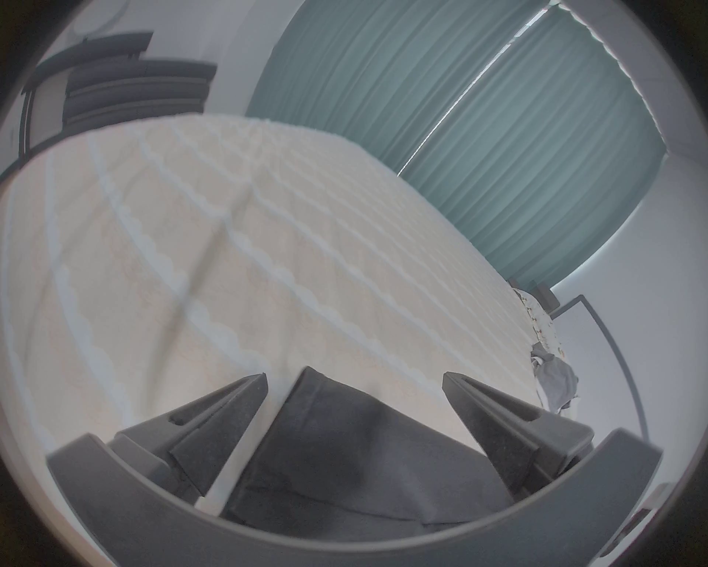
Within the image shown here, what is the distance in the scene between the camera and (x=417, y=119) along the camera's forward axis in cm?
108.0

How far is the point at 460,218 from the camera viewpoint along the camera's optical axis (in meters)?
1.34

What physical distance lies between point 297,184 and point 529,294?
1612 mm

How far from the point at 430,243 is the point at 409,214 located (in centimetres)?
12.4

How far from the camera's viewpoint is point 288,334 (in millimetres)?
143

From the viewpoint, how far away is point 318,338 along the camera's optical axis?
6.13 inches

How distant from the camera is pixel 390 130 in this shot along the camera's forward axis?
118.6 centimetres

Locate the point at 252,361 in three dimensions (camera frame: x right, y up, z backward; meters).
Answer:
(-0.068, -0.053, -0.117)

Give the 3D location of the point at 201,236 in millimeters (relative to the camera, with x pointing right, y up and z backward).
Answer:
(-134, 42, -140)

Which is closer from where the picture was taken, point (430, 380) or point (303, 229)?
point (430, 380)

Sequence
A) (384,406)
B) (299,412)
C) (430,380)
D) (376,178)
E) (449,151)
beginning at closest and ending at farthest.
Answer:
(299,412)
(384,406)
(430,380)
(376,178)
(449,151)

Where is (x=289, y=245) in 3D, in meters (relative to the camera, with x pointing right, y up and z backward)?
(-0.068, 0.041, -0.200)

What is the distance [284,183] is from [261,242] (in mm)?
152

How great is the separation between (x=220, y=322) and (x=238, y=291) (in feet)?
0.10

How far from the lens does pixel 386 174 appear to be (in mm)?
847

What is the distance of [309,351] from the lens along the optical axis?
144mm

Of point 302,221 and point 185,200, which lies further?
point 302,221

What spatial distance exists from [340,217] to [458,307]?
0.28 meters

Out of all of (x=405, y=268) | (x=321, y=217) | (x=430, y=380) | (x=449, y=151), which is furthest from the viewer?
(x=449, y=151)

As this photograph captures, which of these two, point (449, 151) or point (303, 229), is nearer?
point (303, 229)

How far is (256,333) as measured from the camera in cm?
12.9

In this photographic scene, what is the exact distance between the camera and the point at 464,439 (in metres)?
0.17

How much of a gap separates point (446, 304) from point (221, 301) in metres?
0.34
